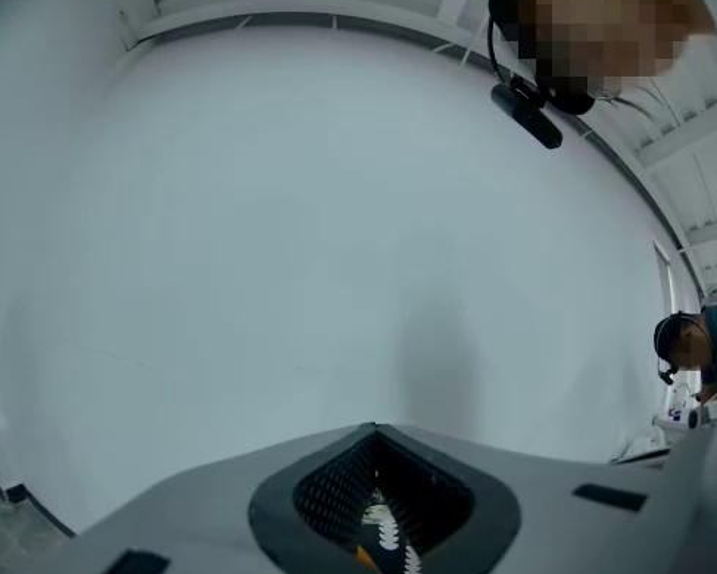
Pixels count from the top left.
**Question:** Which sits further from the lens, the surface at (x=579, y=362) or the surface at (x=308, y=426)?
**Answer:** the surface at (x=579, y=362)

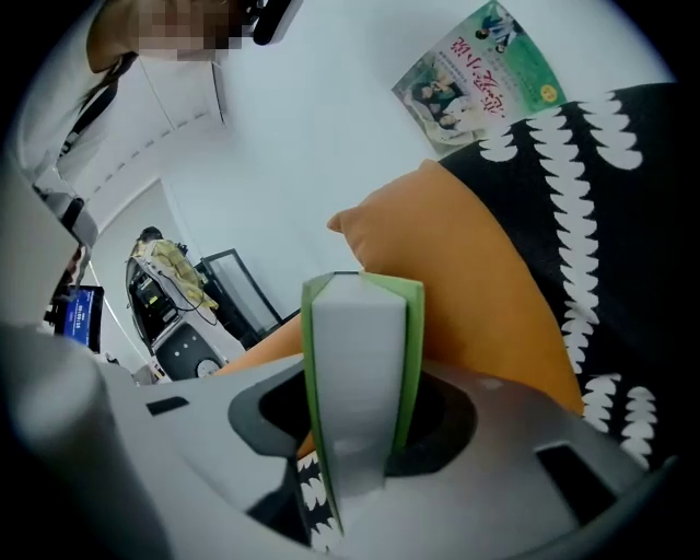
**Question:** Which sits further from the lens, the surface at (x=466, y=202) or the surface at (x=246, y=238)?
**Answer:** the surface at (x=246, y=238)

